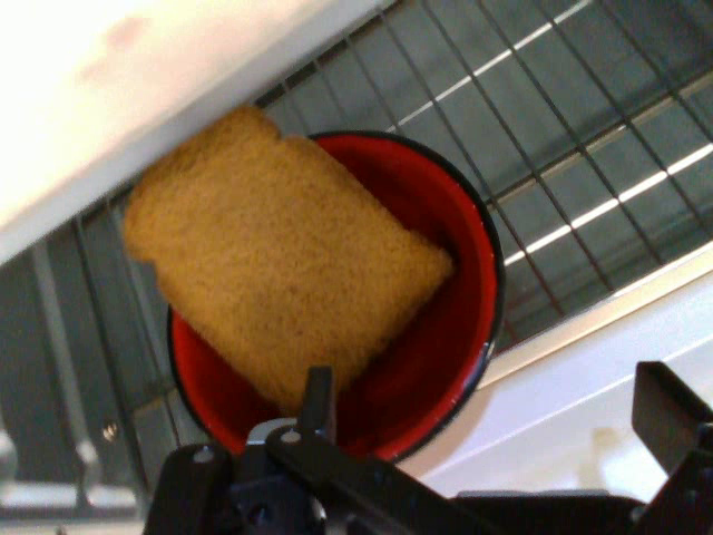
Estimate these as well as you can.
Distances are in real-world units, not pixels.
[INFO] distance the spot at [486, 343] to the spot at [459, 211]: 5.6 centimetres
[INFO] the spot at [459, 211] distance to camera: 27.5 centimetres
[INFO] distance to the spot at [486, 343] minus distance to the spot at [279, 494]: 13.2 centimetres
[INFO] the spot at [202, 196] to the spot at [332, 474] straight line: 20.5 centimetres
[INFO] the spot at [244, 119] depth value: 29.5 centimetres
[INFO] depth to the spot at [202, 246]: 29.8 centimetres
